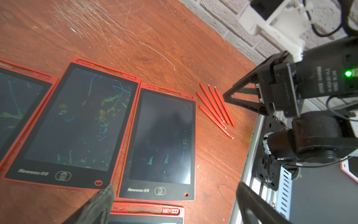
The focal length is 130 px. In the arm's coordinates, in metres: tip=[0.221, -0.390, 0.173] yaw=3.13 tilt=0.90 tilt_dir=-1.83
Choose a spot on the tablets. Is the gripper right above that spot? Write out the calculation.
Tablets: at (162, 139)
Going straight down, the gripper lands at: (152, 177)
Gap right in the image ≈ 0.016 m
Gap up in the image ≈ 0.066 m
Image right, in the arm's axes = (cos(yaw), sin(yaw)) = (cos(3.13), sin(3.13)) = (-1.000, 0.012)
Image up, in the arm's axes = (-sin(yaw), cos(yaw)) = (-0.012, -1.000)
Move = gap right × image right + gap up × image up = 0.016 × (-1.000, 0.012) + 0.066 × (-0.012, -1.000) = (-0.017, -0.066) m
Target = tip + move = (0.221, -0.390) + (-0.017, -0.066) = (0.204, -0.456) m
Distance to move = √((-0.017)² + (-0.066)²) = 0.068 m
Lined up (within 0.02 m)? 0.068 ≥ 0.02, so no
